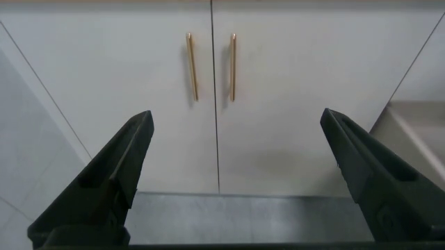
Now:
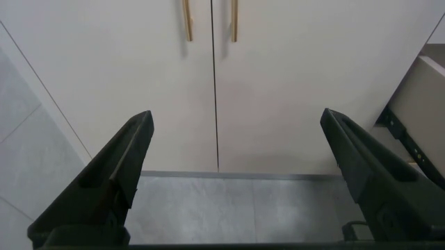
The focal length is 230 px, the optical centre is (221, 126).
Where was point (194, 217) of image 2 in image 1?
[197, 233]
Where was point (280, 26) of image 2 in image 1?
[271, 86]
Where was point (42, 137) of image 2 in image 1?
[65, 168]
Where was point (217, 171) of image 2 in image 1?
[217, 192]
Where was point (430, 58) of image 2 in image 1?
[397, 109]
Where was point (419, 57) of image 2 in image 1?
[389, 108]
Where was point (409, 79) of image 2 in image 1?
[383, 123]
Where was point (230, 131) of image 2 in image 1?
[230, 162]
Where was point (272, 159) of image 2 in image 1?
[267, 183]
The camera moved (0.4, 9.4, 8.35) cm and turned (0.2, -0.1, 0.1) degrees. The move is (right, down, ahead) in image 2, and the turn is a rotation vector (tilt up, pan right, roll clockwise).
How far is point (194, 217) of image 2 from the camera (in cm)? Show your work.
In image 1: (197, 233)
Lens distortion: small
Without the rotation = (197, 233) rotated by (-0.2, 0.1, -0.1) degrees = (198, 234)
Parallax in y = 234 − 217 = 17 px
Pixels from centre = 234 − 126 = 108 px
Depth = (focal length × move down − pixels from centre × move ahead) / parallax = (230 × 9.4 − 108 × 8.35) / 17 = (2162 − 901.8) / 17 = 1260.2 / 17 = 74.1 cm
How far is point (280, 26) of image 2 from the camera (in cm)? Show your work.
In image 1: (271, 86)
Lens distortion: small
Without the rotation = (271, 86) rotated by (-0.2, 0.1, -0.1) degrees = (271, 87)
Parallax in y = 87 − 26 = 61 px
Pixels from centre = 87 − 126 = -39 px
Depth = (focal length × move down − pixels from centre × move ahead) / parallax = (230 × 9.4 − (-39) × 8.35) / 61 = (2162 − (-325.65)) / 61 = 2487.65 / 61 = 40.8 cm
